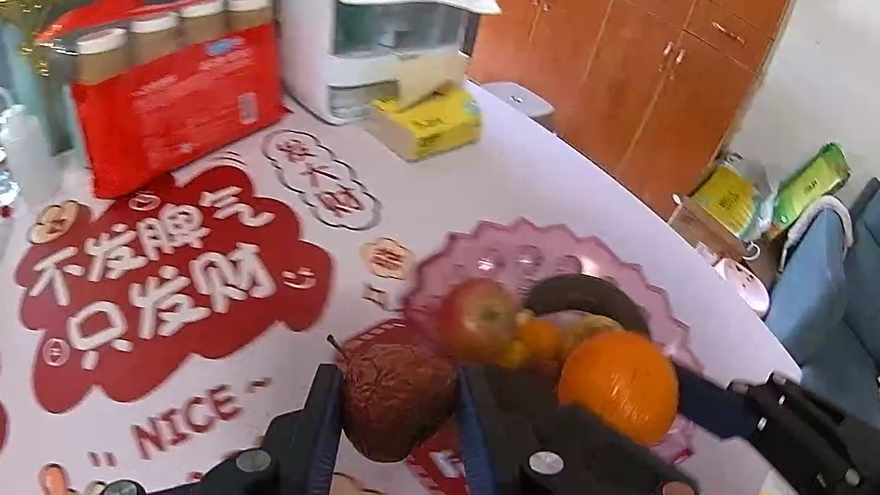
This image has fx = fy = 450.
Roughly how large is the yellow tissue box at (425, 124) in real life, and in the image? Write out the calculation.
Physical size ≈ 15.0 cm
Edges: (374, 135), (480, 113)
Size in the image = √((480 - 374)² + (135 - 113)²) = 108 px
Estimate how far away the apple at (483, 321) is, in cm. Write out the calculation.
Physical size ≈ 5.9 cm
Edges: (437, 321), (515, 321)
Size in the image = 515 - 437 = 78 px
Depth = focal length × physical size / size in the image = 450 × 5.9 / 78 = 34.0 cm
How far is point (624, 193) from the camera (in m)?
0.606
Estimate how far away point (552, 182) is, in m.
0.592
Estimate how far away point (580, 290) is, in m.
0.386
